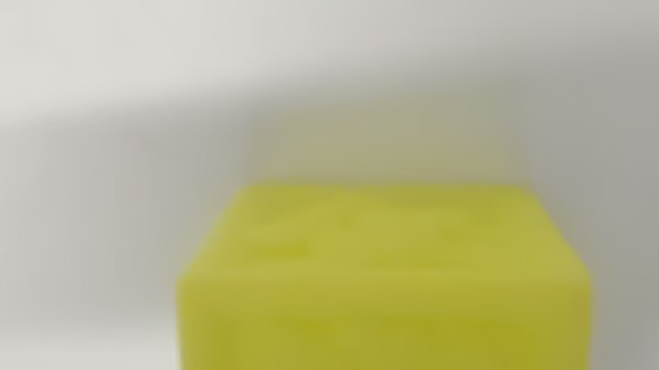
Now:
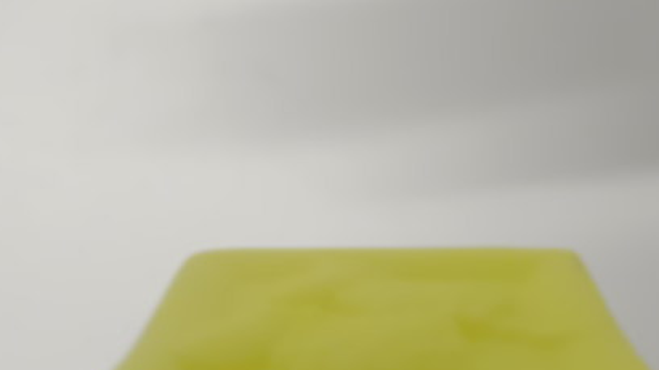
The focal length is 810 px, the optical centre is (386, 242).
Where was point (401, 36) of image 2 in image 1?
[407, 70]
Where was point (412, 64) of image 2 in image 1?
[428, 123]
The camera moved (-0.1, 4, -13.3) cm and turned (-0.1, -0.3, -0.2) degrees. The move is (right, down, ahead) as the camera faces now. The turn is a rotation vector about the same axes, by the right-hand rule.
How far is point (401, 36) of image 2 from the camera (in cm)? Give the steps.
Same point in image 1: (407, 70)
Lens distortion: small
With the camera's turn undone = (407, 70) rotated by (0.1, 0.3, 0.2) degrees = (412, 69)
Parallax in y = 69 - 36 = 33 px
Pixels from centre = 69 - 242 = -173 px
Depth = (focal length * move down - pixels from centre * move ahead) / parallax = (810 * 4 - (-173) * (-13.3)) / 33 = (3240 - 2300.9) / 33 = 939.1 / 33 = 28.5 cm
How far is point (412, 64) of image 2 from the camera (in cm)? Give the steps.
Same point in image 1: (428, 123)
Lens distortion: small
With the camera's turn undone = (428, 123) rotated by (0.1, 0.3, 0.2) degrees = (433, 122)
Parallax in y = 122 - 64 = 58 px
Pixels from centre = 122 - 242 = -120 px
Depth = (focal length * move down - pixels from centre * move ahead) / parallax = (810 * 4 - (-120) * (-13.3)) / 58 = (3240 - 1596) / 58 = 1644 / 58 = 28.3 cm
